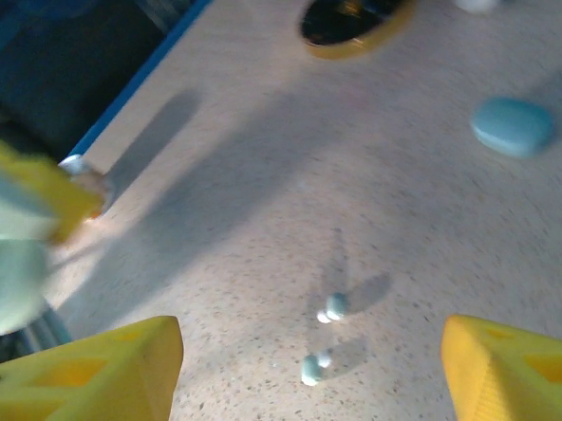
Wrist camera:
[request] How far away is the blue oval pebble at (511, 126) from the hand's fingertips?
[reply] around 269 millimeters
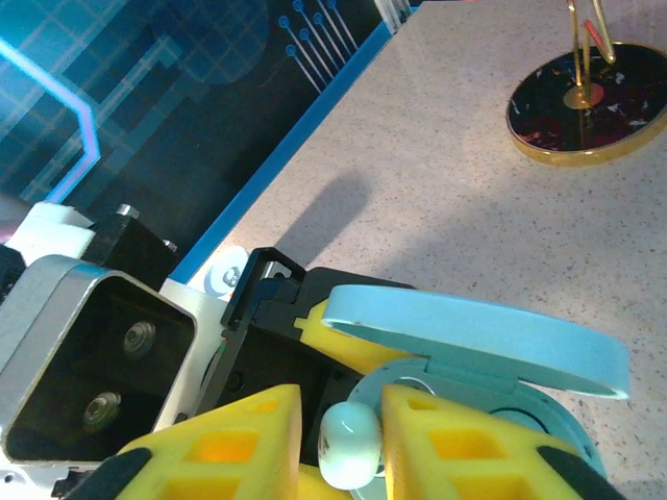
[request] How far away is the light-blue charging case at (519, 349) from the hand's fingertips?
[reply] around 45 millimeters
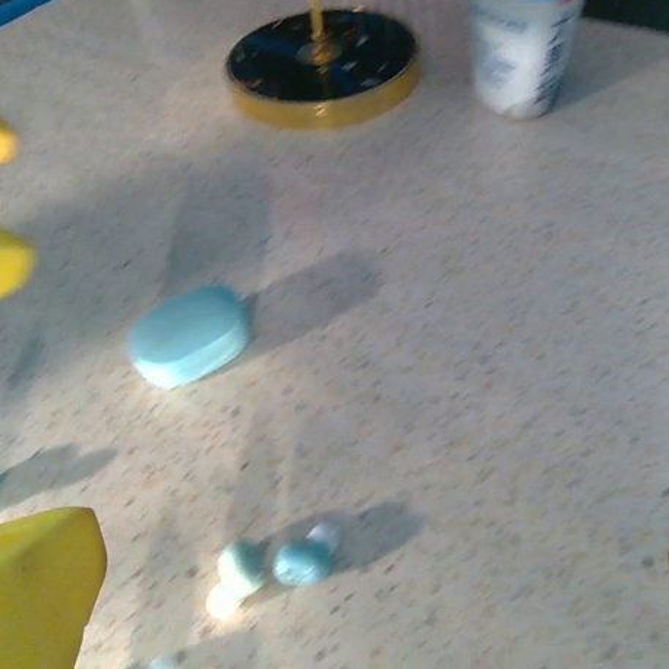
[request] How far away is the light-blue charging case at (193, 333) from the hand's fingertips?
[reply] around 207 millimeters
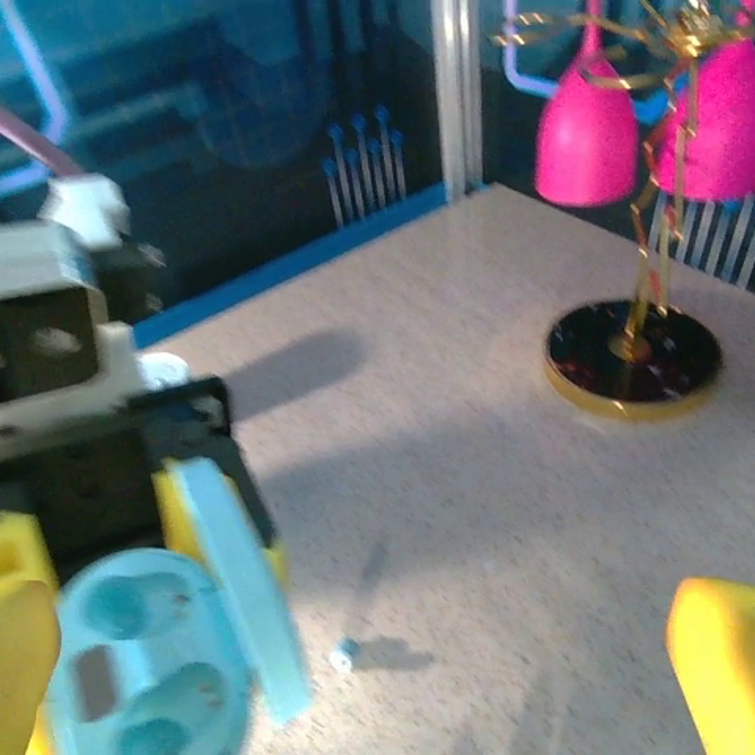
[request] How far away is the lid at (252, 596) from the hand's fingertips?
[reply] around 27 millimeters
